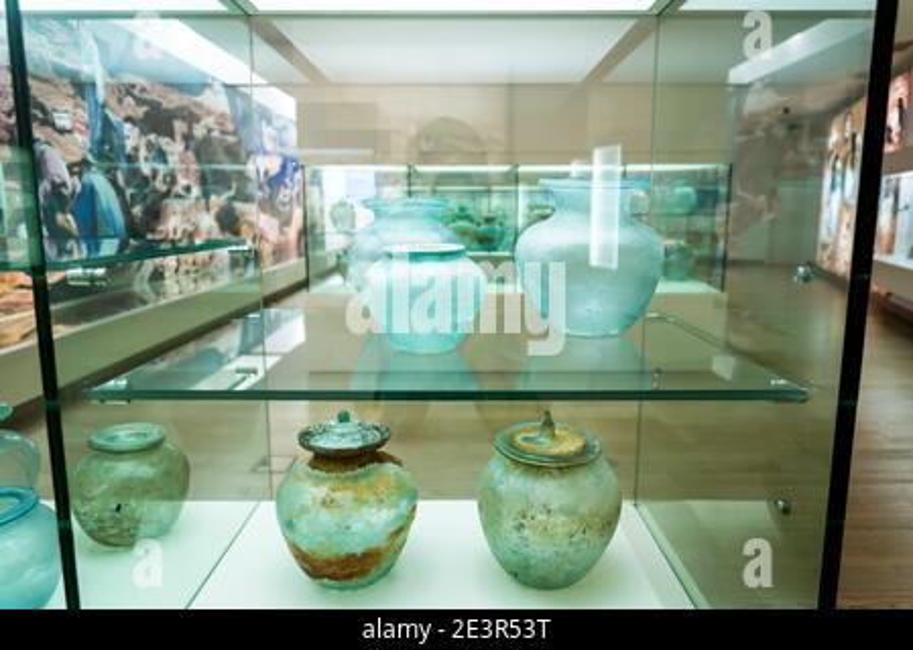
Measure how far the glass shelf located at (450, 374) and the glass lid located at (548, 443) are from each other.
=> 0.20 m
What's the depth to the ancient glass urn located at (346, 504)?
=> 1.38 m
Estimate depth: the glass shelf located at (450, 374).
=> 1.34 m
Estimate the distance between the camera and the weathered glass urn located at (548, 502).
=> 1.37 m
